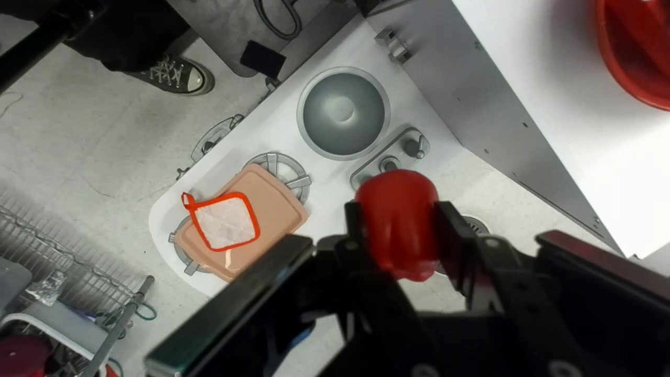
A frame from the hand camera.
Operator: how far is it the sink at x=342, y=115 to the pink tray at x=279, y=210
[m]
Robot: ~0.205 m
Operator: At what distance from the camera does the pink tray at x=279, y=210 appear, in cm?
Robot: ~70.5 cm
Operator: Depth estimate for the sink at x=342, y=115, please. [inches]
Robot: ~27.0 in
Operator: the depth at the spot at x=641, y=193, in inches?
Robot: ~12.7 in
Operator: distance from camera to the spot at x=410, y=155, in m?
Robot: ~0.668 m
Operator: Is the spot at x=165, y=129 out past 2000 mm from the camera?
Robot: No
